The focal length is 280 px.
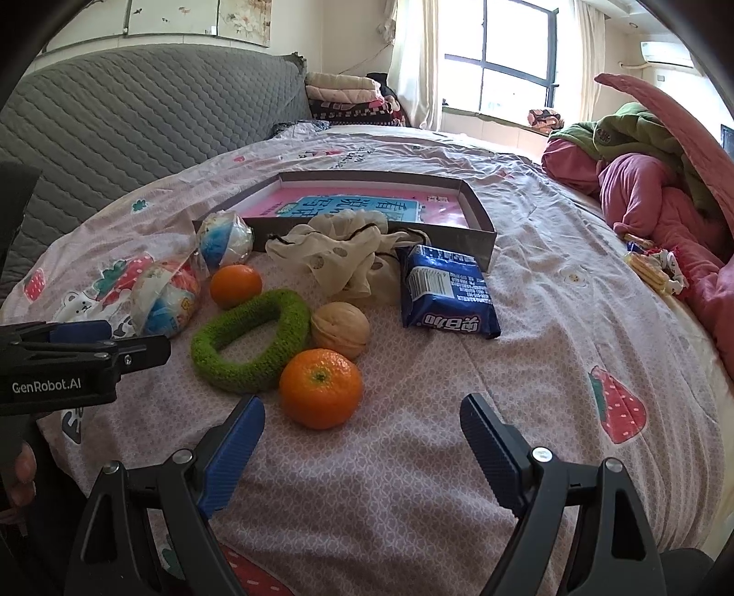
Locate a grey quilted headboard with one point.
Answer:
(114, 123)

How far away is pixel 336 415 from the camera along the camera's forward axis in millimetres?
119

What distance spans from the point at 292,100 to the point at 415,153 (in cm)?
122.4

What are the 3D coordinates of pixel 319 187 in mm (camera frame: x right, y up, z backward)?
(-72, 216, -417)

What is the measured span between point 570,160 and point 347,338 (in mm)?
986

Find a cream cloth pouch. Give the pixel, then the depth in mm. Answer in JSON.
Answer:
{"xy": [348, 256], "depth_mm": 157}

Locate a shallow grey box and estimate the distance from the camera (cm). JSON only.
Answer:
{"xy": [482, 239], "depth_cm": 21.3}

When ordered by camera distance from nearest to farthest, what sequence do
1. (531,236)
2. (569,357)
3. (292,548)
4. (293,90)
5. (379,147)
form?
(292,548)
(569,357)
(531,236)
(379,147)
(293,90)

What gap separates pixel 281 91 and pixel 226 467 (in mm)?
1777

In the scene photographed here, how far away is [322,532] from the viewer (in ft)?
0.292

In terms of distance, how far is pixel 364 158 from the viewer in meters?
0.582

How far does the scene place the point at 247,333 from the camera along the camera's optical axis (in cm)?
17.1

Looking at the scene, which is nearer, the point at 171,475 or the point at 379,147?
the point at 171,475

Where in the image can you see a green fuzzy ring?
(250, 342)

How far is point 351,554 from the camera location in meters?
0.083

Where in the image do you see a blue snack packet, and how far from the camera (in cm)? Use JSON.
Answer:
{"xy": [447, 293], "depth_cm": 16.2}

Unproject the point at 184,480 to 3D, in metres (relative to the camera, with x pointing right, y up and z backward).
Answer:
(-0.048, -0.043, -0.055)

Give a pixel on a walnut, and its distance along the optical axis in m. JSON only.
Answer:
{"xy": [341, 329], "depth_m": 0.151}

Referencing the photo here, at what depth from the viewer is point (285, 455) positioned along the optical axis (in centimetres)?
11.1

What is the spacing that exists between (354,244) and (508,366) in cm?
11.6

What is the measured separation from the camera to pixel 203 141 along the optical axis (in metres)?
0.766

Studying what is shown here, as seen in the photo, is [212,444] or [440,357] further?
[440,357]

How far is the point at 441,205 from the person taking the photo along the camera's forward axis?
1.141ft
